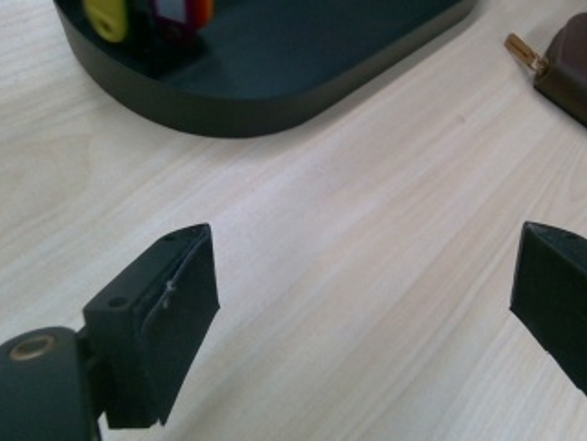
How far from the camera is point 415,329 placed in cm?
17.5

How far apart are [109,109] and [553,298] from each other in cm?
18.8

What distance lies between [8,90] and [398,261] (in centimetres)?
18.9

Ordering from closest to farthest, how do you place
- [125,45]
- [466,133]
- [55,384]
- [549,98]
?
[55,384] → [125,45] → [466,133] → [549,98]

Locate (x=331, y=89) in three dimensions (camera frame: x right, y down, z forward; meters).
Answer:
(0.018, -0.064, 0.192)

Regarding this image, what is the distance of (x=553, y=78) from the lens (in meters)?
0.238

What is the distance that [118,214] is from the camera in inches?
6.70

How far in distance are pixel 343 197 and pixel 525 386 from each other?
12.2 cm

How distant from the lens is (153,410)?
2.75 inches

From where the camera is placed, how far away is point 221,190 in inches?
7.21

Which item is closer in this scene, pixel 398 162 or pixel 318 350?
pixel 318 350

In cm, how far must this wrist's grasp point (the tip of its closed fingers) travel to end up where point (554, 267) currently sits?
4.9

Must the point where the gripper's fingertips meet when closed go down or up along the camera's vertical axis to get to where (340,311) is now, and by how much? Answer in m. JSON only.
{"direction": "down", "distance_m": 0.032}

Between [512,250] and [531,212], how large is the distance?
0.030m

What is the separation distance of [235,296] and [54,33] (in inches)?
5.97

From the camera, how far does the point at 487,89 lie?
0.245 m

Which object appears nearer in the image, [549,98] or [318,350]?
[318,350]

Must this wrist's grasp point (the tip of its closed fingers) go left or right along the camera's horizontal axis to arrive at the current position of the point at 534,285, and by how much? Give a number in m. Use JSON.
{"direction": "right", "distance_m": 0.035}

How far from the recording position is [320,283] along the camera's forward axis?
6.91 inches

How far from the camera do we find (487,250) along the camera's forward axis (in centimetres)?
19.8

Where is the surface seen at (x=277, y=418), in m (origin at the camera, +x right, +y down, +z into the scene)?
(-0.006, 0.075, 0.153)

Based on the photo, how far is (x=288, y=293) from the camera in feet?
0.562

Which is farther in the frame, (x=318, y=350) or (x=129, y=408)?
(x=318, y=350)

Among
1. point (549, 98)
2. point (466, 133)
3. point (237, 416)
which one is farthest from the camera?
point (549, 98)

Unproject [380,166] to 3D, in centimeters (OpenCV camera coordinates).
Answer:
(4.6, -2.8, 20.5)

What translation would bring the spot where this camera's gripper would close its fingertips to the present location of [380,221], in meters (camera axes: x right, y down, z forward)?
(0.024, -0.007, 0.081)

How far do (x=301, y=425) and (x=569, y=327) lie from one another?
0.111 m
